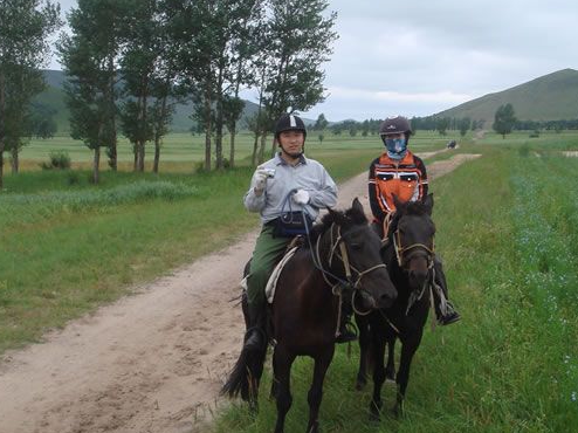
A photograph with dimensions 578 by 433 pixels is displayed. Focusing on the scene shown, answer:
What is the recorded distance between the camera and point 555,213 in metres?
14.2

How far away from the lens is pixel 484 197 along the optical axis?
62.7 feet

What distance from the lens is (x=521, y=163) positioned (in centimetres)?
3646

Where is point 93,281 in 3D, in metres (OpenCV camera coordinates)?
(-3.67, 1.21, 10.22)

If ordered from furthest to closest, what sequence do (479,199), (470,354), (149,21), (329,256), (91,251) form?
(149,21)
(479,199)
(91,251)
(470,354)
(329,256)

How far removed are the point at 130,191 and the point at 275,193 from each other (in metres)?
16.8

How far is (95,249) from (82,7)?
77.5 feet

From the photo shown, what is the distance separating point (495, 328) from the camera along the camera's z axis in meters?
6.19

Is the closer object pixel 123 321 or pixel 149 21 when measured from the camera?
pixel 123 321

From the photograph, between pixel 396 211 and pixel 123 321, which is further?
pixel 123 321

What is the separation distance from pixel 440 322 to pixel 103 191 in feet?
61.1

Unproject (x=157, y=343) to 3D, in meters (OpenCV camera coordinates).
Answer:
(-1.84, 1.76, 7.67)

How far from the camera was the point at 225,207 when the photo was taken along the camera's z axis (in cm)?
1859

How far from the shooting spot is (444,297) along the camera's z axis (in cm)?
543

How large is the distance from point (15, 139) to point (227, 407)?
101 feet

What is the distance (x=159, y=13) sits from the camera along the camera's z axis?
32.0 m

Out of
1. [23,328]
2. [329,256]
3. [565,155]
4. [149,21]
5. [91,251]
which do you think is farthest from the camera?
[565,155]

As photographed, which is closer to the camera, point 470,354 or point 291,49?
point 470,354

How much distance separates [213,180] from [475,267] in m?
19.9

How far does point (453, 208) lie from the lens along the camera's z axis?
642 inches

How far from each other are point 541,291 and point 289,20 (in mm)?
28502

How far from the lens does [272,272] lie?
509cm

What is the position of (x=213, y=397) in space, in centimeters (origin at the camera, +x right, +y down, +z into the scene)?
(-84, 200, 615)
